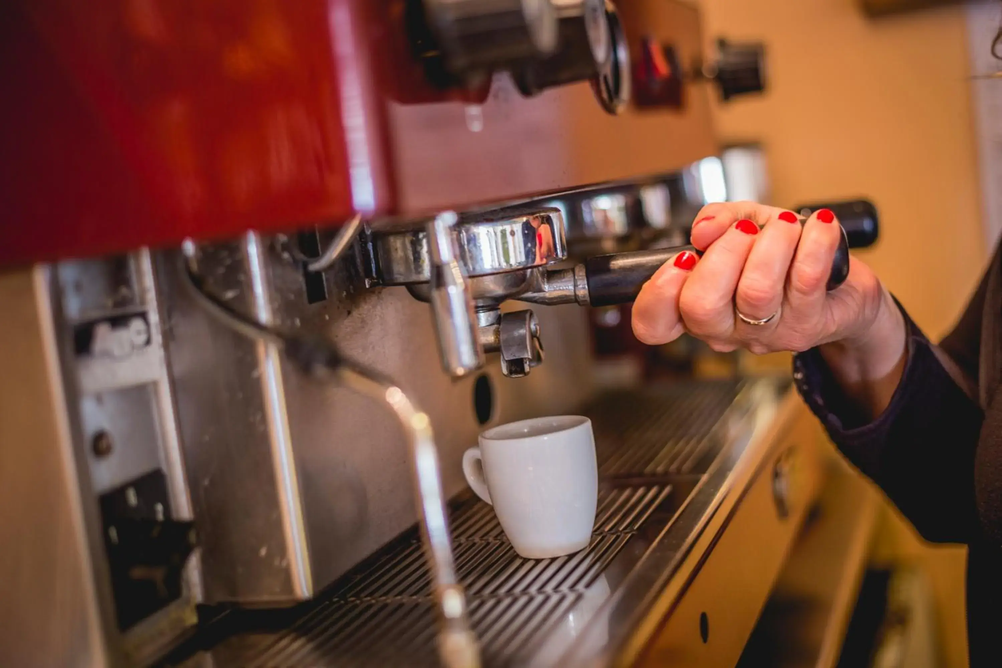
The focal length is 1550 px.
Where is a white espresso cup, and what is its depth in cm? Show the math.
Position in the image: (538, 483)
Edge pixels: (513, 423), (569, 553)
Apparent size = √((569 - 513)² + (553 - 423)²) = 142 px
Real size ≈ 6.5 cm
Depth = focal length × real size / apparent size = 1550 × 6.5 / 142 = 71.0 cm
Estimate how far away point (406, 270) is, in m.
0.707
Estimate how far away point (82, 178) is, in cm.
62.4
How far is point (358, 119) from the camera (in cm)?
58.6
